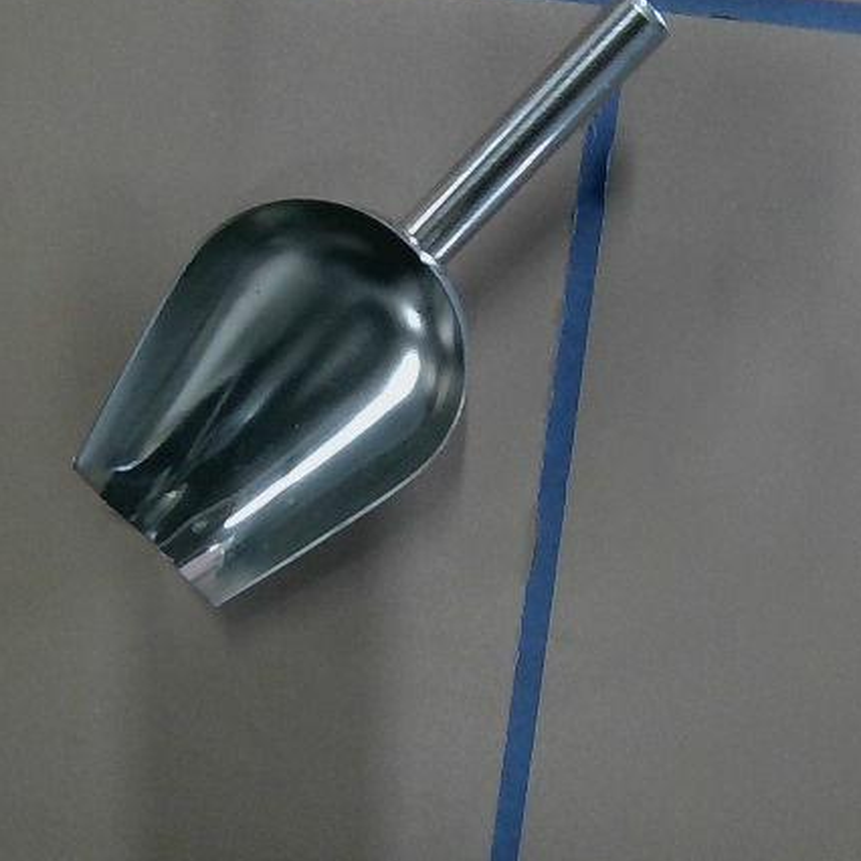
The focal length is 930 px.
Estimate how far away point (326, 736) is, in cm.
32.1
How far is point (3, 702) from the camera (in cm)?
32.0
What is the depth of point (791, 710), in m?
0.319
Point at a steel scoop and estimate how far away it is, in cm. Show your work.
Position in the image: (290, 393)
Opposite edges: (137, 531), (658, 10)
Apparent span = √((658 − 137)² + (531 − 10)²) = 737 px
Physical span ≈ 22.0 cm
Distance = focal length × physical span ÷ apparent span = 930 × 22.0 ÷ 737 = 27.8 cm
